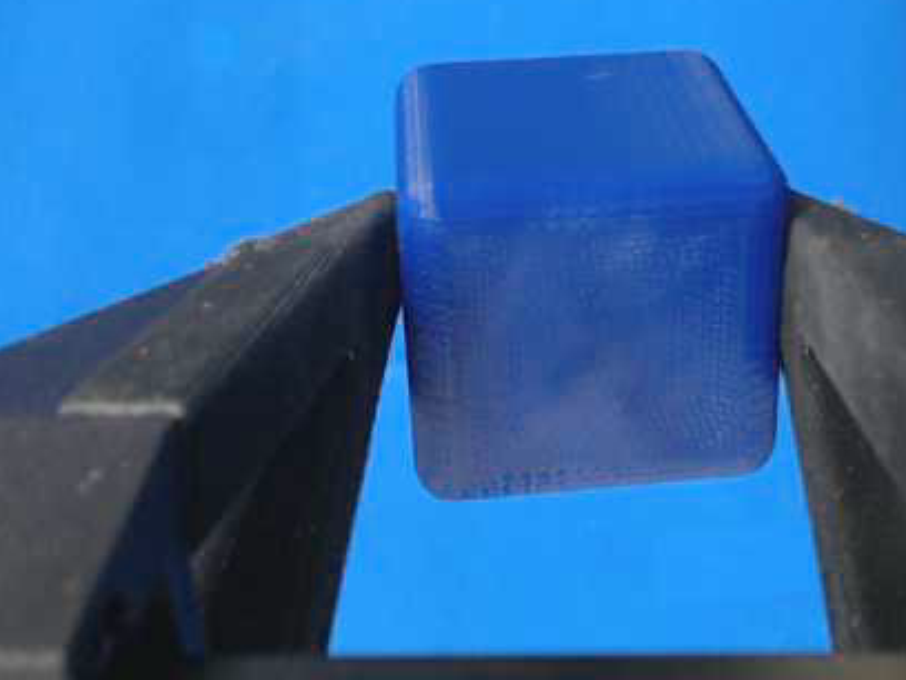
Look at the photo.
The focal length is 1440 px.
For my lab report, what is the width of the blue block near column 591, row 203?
approx. 1.4 inches
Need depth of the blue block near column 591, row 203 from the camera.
approx. 5.3 inches
